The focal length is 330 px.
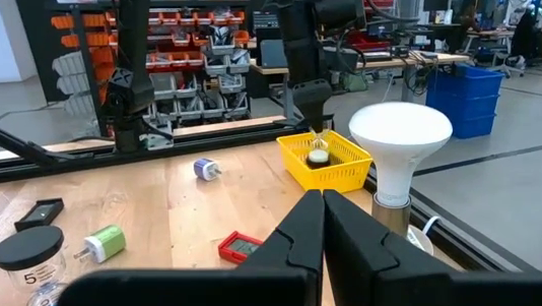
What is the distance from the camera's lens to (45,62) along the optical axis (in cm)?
369.3

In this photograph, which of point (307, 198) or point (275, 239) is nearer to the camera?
point (275, 239)

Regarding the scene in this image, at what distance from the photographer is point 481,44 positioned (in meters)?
4.654

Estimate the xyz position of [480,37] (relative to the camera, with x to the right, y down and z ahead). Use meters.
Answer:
(3.066, -1.692, 4.589)

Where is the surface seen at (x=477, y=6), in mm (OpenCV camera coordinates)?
(2944, -2084, 4462)

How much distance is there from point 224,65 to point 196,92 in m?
0.276

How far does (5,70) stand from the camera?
14.323 feet

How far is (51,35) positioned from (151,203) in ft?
13.207

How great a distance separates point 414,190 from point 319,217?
2317mm

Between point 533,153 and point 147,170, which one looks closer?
point 147,170

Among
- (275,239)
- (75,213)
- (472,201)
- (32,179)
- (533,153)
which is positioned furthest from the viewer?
(533,153)

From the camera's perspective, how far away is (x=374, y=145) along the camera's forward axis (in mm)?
293

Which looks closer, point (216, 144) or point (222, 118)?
point (216, 144)

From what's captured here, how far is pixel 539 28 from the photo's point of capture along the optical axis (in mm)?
4395

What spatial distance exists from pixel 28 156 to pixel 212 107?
5.806ft

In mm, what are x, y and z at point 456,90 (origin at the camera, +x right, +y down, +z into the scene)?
(1648, -550, 2820)

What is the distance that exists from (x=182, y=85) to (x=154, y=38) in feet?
1.111

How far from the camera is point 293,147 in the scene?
0.612 meters

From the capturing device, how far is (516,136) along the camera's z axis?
2941 millimetres

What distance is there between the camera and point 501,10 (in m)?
4.428

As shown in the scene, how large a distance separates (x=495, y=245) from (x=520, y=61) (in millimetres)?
4320

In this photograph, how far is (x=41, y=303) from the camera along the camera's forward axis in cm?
30.1

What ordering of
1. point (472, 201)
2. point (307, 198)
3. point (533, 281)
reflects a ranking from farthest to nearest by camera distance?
point (472, 201) → point (307, 198) → point (533, 281)
